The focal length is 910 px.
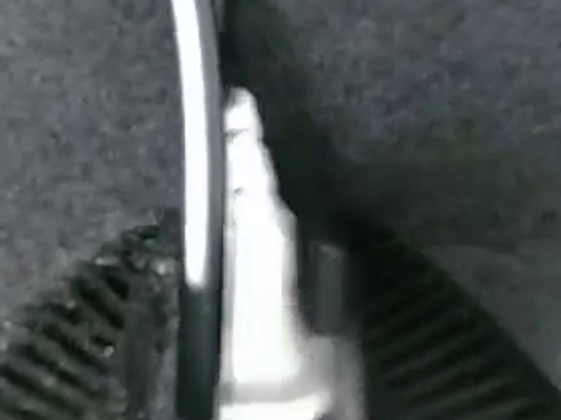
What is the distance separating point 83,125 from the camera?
0.380ft

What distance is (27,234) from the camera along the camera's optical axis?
0.423 feet

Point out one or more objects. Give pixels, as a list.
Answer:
- white plug (266, 370)

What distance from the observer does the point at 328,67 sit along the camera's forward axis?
10.6 cm

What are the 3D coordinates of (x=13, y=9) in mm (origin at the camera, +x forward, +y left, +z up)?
(106, 32, 24)

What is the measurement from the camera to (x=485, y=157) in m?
0.11

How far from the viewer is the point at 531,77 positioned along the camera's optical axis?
104 millimetres

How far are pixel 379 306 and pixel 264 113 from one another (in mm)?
27

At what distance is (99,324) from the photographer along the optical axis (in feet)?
0.35

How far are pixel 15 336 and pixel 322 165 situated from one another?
4.2 centimetres

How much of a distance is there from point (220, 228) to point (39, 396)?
2.9 centimetres

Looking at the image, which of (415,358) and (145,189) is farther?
(145,189)

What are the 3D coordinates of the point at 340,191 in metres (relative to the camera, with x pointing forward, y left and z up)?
(0.117, -0.008, 0.002)

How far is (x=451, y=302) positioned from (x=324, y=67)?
31 mm

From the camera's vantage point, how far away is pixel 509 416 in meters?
0.09

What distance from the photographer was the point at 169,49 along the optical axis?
107 millimetres
